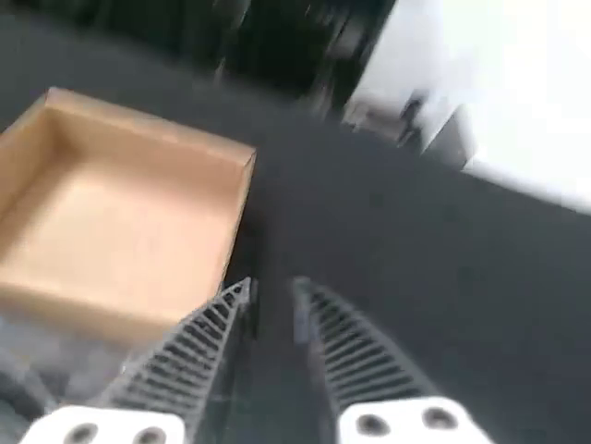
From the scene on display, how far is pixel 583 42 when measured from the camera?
2.322 ft

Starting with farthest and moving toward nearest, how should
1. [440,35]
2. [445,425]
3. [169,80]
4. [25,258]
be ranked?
[440,35] → [169,80] → [25,258] → [445,425]

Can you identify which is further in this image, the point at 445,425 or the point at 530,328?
the point at 530,328

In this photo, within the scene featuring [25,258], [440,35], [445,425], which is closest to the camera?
[445,425]

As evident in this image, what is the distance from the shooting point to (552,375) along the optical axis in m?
0.301

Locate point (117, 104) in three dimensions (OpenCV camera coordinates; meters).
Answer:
(-0.142, -0.092, 0.344)

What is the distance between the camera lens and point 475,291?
0.328m

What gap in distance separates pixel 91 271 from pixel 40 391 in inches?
2.83

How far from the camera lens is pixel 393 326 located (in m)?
0.290

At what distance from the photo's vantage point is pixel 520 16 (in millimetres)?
835

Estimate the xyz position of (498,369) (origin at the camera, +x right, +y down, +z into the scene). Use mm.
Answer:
(144, 106, 293)

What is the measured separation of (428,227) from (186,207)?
0.661ft

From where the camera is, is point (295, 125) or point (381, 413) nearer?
point (381, 413)

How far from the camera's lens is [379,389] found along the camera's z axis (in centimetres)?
8.4

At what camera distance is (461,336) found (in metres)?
0.301

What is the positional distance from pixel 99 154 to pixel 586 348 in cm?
39.5

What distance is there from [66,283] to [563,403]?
336mm

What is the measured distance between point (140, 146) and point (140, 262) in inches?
3.26

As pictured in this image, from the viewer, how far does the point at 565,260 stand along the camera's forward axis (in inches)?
14.87

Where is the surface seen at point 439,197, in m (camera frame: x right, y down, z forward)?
(0.136, -0.018, 0.384)

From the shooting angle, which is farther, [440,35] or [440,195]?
[440,35]

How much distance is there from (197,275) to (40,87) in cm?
20.4

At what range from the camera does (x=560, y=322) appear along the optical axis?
1.092 ft
